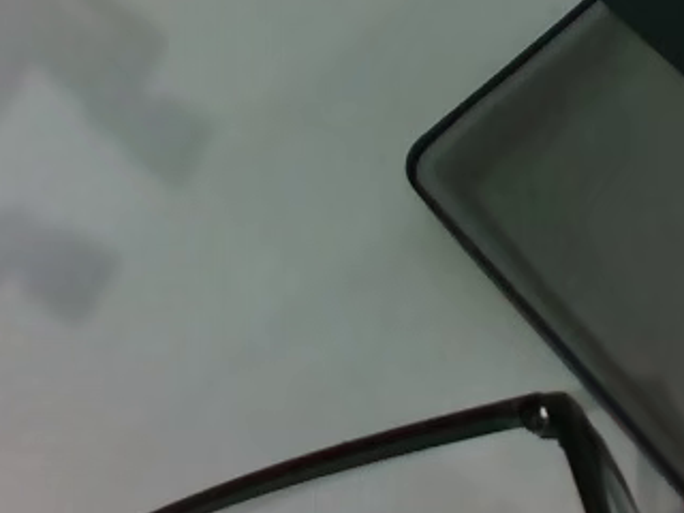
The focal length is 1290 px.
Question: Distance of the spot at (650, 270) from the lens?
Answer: I'd say 9.4 inches.

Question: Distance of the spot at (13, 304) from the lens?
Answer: I'd say 11.1 inches.

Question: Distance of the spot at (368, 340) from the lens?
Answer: I'd say 10.0 inches.

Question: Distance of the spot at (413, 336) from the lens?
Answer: I'd say 9.9 inches.

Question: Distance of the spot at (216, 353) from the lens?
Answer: I'd say 10.4 inches.

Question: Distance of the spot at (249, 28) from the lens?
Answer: I'd say 11.3 inches.

